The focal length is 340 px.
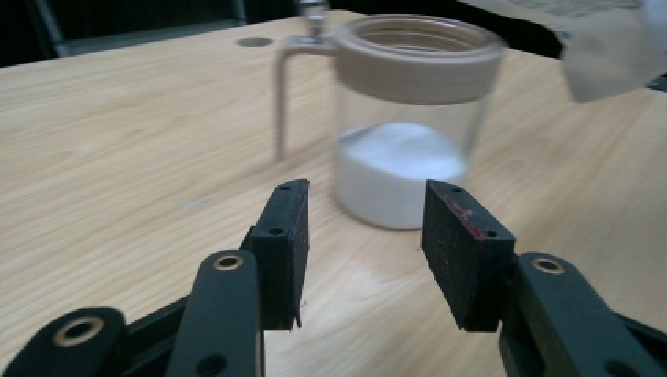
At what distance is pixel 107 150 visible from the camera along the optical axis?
0.245 meters

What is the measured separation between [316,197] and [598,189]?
0.184m

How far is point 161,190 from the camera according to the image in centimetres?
21.1

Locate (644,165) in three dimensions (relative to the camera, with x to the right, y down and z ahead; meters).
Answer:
(0.225, -0.017, 0.245)

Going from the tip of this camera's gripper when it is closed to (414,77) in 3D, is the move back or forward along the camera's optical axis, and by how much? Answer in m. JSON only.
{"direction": "forward", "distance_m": 0.020}

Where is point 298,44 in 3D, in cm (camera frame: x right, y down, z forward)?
(-1.7, -6.7, 15.7)

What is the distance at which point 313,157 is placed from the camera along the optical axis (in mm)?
244

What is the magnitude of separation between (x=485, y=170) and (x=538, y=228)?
0.057 m

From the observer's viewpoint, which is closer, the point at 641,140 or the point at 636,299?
the point at 636,299

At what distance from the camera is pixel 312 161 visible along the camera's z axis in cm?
24.1

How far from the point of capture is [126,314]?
5.72 inches

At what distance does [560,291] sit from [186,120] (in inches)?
11.29

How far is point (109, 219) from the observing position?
191mm

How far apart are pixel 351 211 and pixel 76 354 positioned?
0.154 meters

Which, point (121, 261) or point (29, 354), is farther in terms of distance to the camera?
point (121, 261)

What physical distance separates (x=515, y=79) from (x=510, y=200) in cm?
23.0

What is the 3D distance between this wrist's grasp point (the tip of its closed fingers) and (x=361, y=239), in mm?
72

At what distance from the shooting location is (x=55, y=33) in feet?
4.050

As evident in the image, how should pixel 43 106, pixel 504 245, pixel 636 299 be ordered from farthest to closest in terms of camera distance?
pixel 43 106 → pixel 636 299 → pixel 504 245

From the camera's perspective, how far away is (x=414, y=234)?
7.33 inches

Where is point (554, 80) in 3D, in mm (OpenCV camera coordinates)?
(245, -120, 377)

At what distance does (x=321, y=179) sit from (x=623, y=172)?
0.699 feet

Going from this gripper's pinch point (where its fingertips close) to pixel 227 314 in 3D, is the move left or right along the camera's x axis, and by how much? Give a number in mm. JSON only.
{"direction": "left", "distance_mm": 27}

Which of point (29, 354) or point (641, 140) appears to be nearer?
point (29, 354)

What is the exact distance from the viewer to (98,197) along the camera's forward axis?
205 millimetres

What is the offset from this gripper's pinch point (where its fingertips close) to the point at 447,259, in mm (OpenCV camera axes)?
(19, 10, -28)

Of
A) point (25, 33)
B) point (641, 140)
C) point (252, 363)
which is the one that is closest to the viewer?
point (252, 363)
